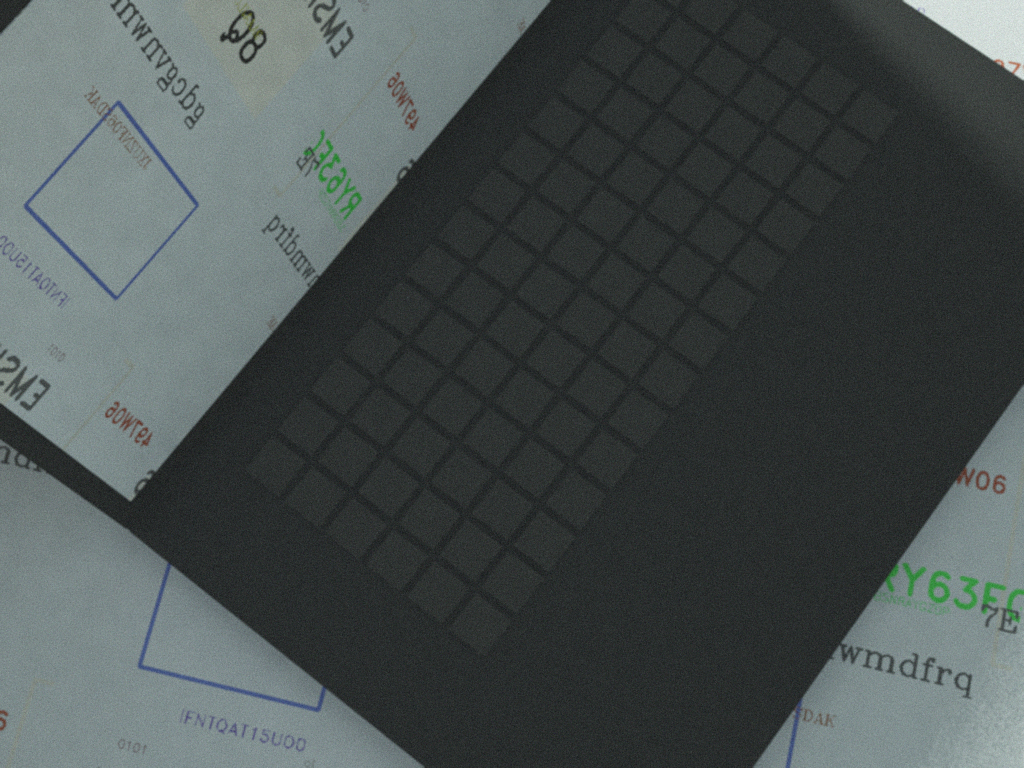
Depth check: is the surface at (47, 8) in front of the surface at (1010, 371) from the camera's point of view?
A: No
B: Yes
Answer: B
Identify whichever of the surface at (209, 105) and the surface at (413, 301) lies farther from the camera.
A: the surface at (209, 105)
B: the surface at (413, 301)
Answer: B
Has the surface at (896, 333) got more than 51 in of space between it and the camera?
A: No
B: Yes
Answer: A
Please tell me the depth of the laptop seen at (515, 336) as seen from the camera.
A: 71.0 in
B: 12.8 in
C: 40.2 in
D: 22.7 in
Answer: D
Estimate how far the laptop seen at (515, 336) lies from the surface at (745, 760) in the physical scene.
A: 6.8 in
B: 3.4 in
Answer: A
